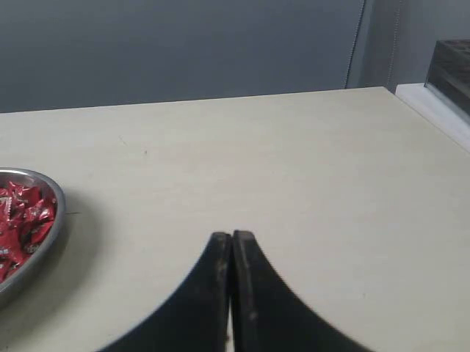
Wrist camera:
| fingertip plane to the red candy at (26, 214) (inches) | 9.5 |
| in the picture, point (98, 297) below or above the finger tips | below |
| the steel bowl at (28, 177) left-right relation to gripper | left |
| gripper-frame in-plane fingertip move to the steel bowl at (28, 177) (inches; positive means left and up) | [+9.1, -3.6] |
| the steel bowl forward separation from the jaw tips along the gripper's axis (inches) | 11.3 |
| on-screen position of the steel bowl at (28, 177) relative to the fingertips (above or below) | above |
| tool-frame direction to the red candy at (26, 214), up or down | down |
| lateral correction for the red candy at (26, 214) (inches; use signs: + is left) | +8.4 |
